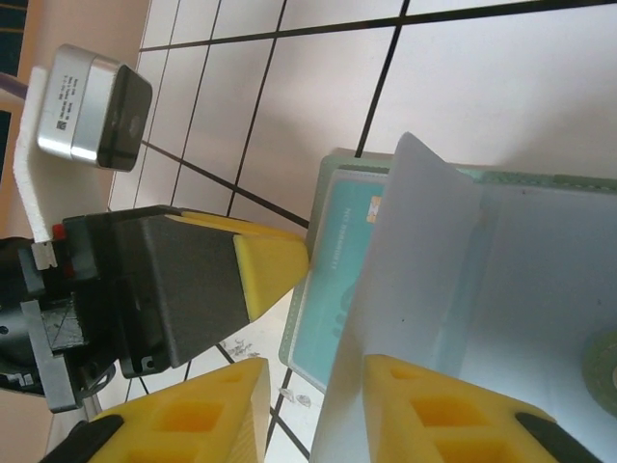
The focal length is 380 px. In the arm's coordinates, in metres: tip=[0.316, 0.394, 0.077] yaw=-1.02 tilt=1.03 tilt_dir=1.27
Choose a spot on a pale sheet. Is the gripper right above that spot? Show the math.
Pale sheet: pixel (424, 251)
Where the gripper would land: (337, 373)
Error right in the image ~ 0.012 m
Error up in the image ~ 0.033 m
Image right, in the arm's axes = (cos(yaw), sin(yaw)) = (cos(-1.02), sin(-1.02)) = (0.523, -0.852)
Image up, in the arm's axes = (-sin(yaw), cos(yaw)) = (0.852, 0.523)
Move = error right * image right + error up * image up = 0.012 * (0.523, -0.852) + 0.033 * (0.852, 0.523) = (0.034, 0.007) m
Target = tip + move = (0.316, 0.394) + (0.034, 0.007) = (0.350, 0.401) m
Distance to move = sqrt(0.034**2 + 0.007**2) = 0.035 m
Lined up (within 0.02 m)? 0.035 >= 0.02, so no
